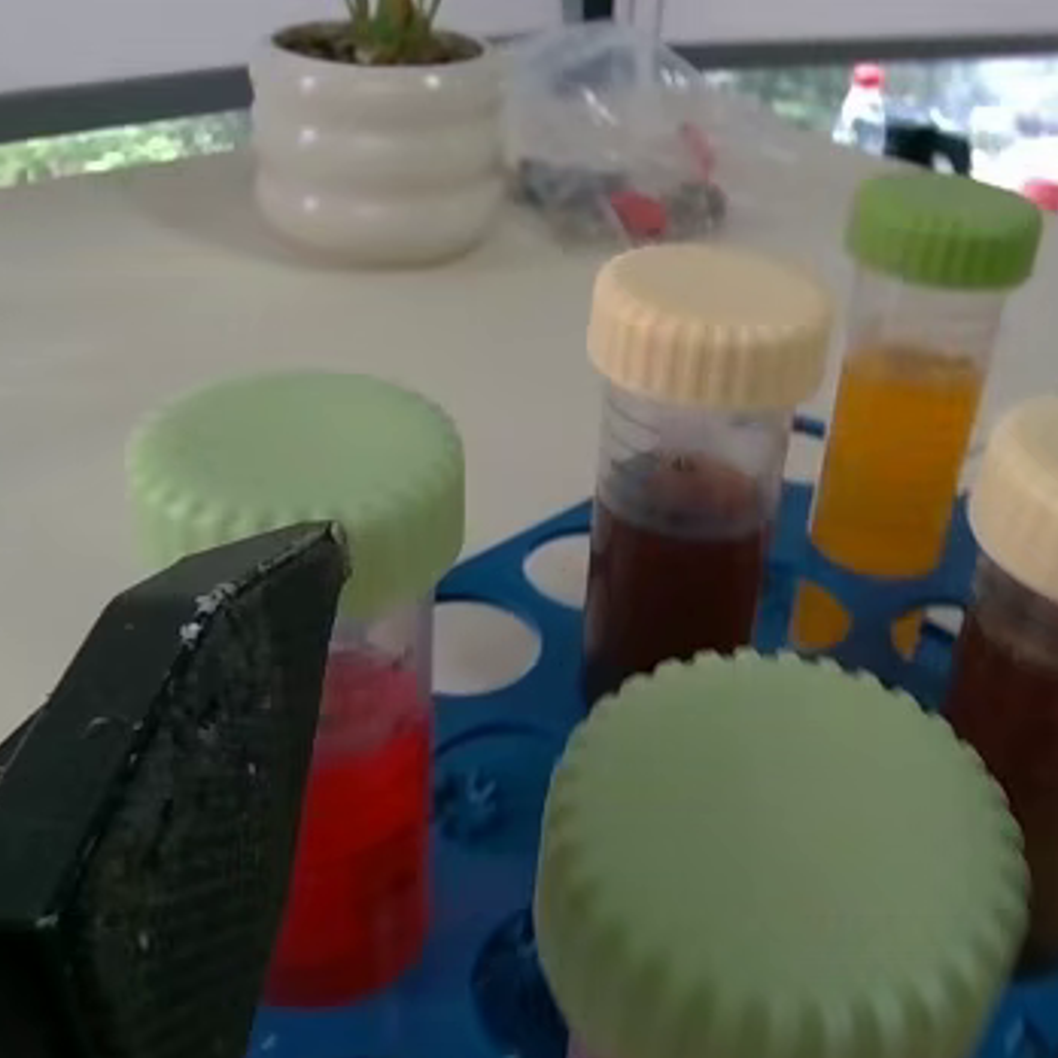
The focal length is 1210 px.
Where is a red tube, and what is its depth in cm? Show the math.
Pixel: (779, 943)
Endpoints: (536, 924), (1026, 924)
Size in the image = 1026 − 536 = 490 px
Physical size ≈ 3.8 cm
Distance from the camera = focal length × physical size / size in the image = 1210 × 3.8 / 490 = 9.4 cm
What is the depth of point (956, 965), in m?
0.086
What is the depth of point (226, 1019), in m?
0.075
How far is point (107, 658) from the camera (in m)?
0.069
